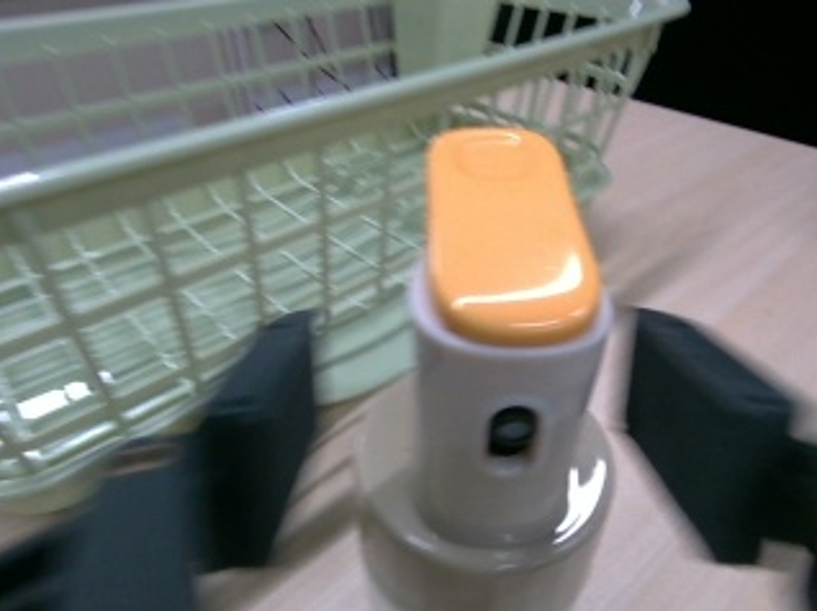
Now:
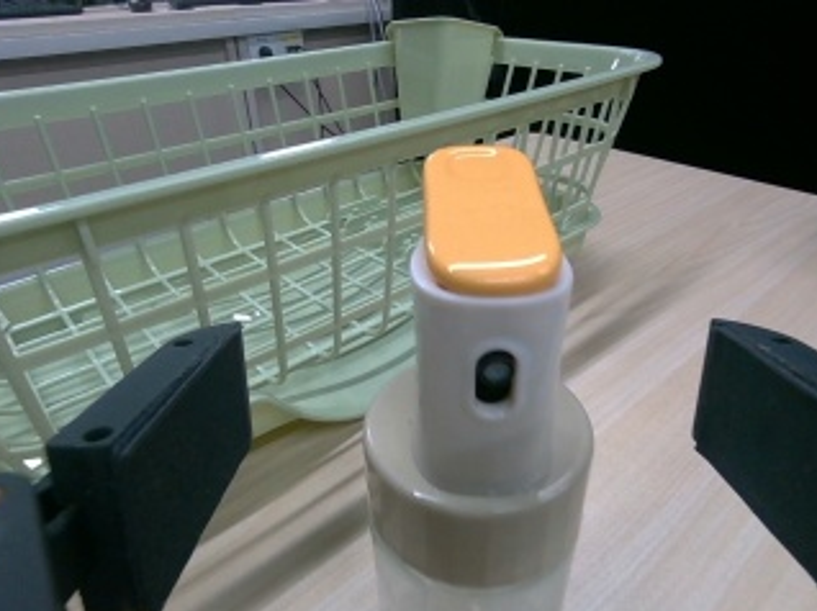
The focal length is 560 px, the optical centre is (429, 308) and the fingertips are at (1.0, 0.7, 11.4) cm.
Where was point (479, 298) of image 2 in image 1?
[495, 348]
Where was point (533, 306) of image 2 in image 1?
[560, 357]
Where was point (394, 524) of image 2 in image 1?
[386, 568]
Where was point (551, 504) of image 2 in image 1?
[566, 557]
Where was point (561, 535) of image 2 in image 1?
[575, 583]
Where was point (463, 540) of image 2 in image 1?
[466, 592]
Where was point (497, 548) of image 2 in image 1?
[503, 602]
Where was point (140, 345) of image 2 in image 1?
[111, 332]
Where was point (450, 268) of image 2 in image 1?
[460, 303]
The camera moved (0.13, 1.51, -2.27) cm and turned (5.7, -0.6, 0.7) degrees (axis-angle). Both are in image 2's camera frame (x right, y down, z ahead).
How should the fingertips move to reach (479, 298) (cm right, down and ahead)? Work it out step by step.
Same point in image 1: (495, 348)
Lens distortion: small
Without the rotation = (495, 348) rotated by (-5.7, 0.6, -0.7) degrees = (503, 404)
Disparity in y = 404 − 298 = 106 px
Pixels from centre = 404 − 308 = 96 px
Depth = (focal length × move down − pixels from centre × move ahead) / disparity = (560 × 1.51 − 96 × (-2.27)) / 106 = (845.6 − (-217.92)) / 106 = 1063.52 / 106 = 10.0 cm
Right of the camera = (x − centre x) × depth / focal length = (479 − 429) × 10.0 / 560 = 0.9 cm
Down from the camera = (y − centre y) × depth / focal length = (298 − 308) × 10.0 / 560 = -0.2 cm
From the fingertips = (right, down, depth) − fingertips = (0.9, -0.2, 10.0) − (1.0, 0.7, 11.4) = (-0.1, -0.9, -1.4) cm
Between the fingers? maybe
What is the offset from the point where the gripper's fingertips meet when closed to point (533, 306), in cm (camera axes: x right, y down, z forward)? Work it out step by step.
Same point in image 1: (560, 357)
Lens distortion: small
Without the rotation = (560, 357) rotated by (-5.7, 0.6, -0.7) degrees = (569, 412)
Disparity in y = 412 − 306 = 106 px
Pixels from centre = 412 − 308 = 104 px
Depth = (focal length × move down − pixels from centre × move ahead) / disparity = (560 × 1.51 − 104 × (-2.27)) / 106 = (845.6 − (-236.08)) / 106 = 1081.68 / 106 = 10.2 cm
Right of the camera = (x − centre x) × depth / focal length = (533 − 429) × 10.2 / 560 = 1.9 cm
Down from the camera = (y − centre y) × depth / focal length = (306 − 308) × 10.2 / 560 = 0.0 cm
From the fingertips = (right, down, depth) − fingertips = (1.9, 0.0, 10.2) − (1.0, 0.7, 11.4) = (0.9, -0.7, -1.2) cm
Between the fingers? maybe
